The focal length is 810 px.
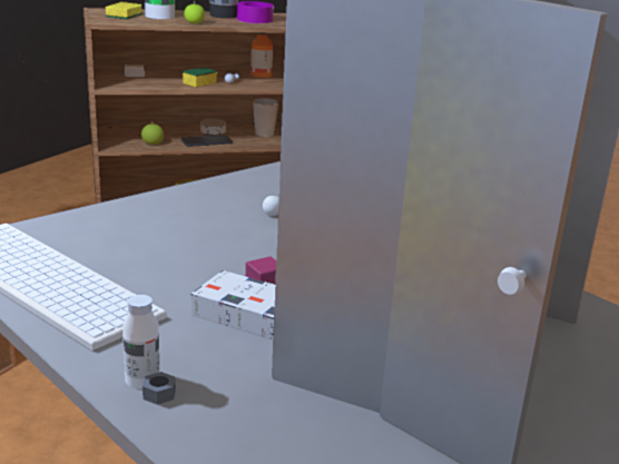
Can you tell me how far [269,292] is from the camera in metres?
1.244

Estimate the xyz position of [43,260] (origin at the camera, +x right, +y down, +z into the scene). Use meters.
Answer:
(-0.430, 0.047, 1.347)

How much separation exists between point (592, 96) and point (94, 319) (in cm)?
78.5

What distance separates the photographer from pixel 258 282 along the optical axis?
4.172 feet

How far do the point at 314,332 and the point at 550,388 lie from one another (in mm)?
347

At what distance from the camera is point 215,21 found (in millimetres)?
2511

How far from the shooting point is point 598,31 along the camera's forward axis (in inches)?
27.81

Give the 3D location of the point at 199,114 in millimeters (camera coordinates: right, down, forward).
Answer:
(-371, -401, 2797)

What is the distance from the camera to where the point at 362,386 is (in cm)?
103.8

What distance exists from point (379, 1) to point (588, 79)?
9.58 inches

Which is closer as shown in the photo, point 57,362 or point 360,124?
point 360,124

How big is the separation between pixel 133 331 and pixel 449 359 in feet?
1.305

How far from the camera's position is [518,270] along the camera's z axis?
0.804m

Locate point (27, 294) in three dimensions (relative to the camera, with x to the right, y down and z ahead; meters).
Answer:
(-0.422, 0.094, 1.243)

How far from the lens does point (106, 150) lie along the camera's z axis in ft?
8.232

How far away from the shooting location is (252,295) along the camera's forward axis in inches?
48.48

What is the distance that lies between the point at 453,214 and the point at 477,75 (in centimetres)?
15.2

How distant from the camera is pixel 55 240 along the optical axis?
4.774ft

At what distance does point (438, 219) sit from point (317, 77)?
20.9 centimetres
